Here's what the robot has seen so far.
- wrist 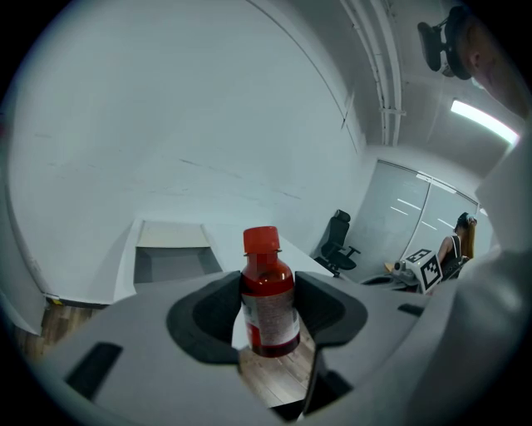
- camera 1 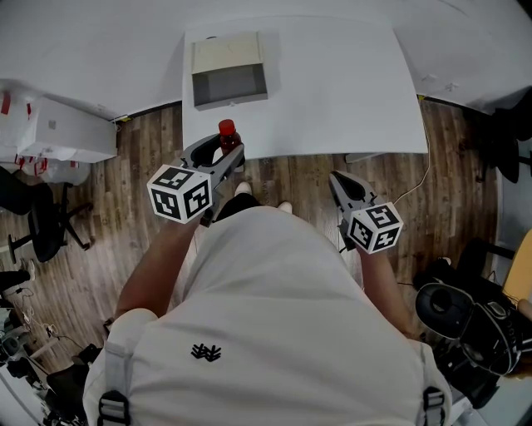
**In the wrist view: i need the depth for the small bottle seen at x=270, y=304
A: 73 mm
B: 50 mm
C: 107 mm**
A

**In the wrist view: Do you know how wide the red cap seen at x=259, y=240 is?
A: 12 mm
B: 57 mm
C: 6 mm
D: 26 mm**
D

